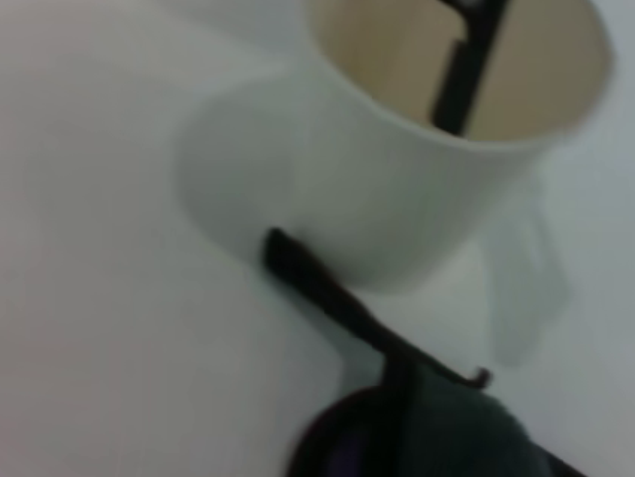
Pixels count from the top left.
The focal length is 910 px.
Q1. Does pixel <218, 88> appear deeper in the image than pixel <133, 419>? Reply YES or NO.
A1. YES

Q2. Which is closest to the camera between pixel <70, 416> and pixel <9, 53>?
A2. Pixel <70, 416>

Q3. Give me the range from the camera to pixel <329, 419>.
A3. ~22.4 cm

